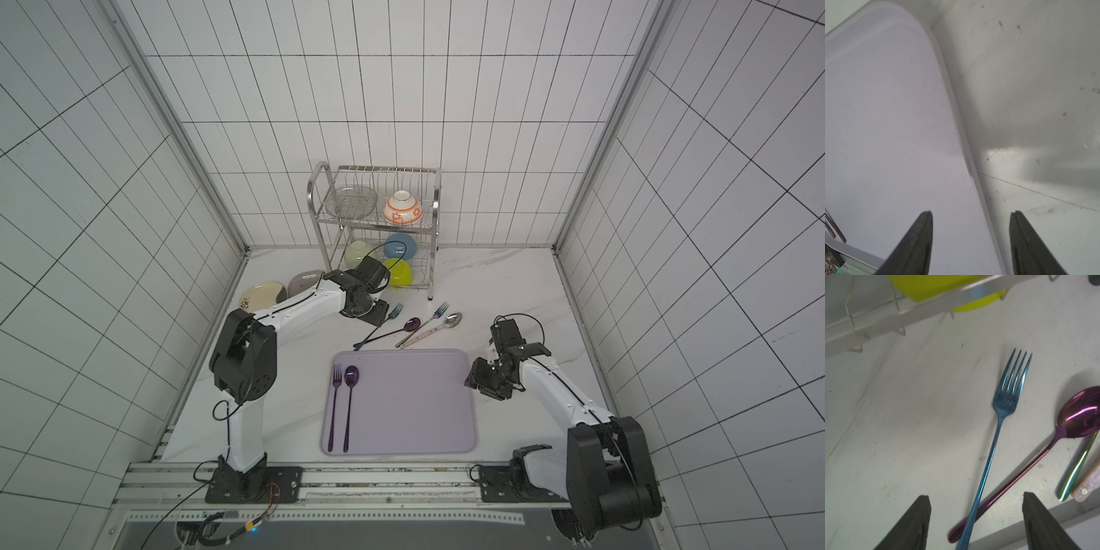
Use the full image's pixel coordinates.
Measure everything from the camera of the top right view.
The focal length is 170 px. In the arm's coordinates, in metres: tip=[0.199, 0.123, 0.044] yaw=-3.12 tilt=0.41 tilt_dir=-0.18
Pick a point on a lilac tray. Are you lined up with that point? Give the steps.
Lilac tray: at (867, 91)
Spot straight below the gripper: (992, 183)
Gap right in the picture ≈ -0.102 m
Gap up in the picture ≈ 0.054 m
Picture right, in the arm's axes = (cos(yaw), sin(yaw)) = (cos(-3.12), sin(-3.12)) = (-1.000, -0.022)
Picture up, in the arm's axes = (-sin(yaw), cos(yaw)) = (0.022, -1.000)
Move = gap right × picture right + gap up × picture up = -0.102 × (-1.000, -0.022) + 0.054 × (0.022, -1.000) = (0.103, -0.052) m
Target = tip + move = (0.199, 0.123) + (0.103, -0.052) = (0.302, 0.071) m
Length of the move = √(0.103² + (-0.052)²) = 0.115 m
Lined up (within 0.02 m)? 0.115 ≥ 0.02, so no
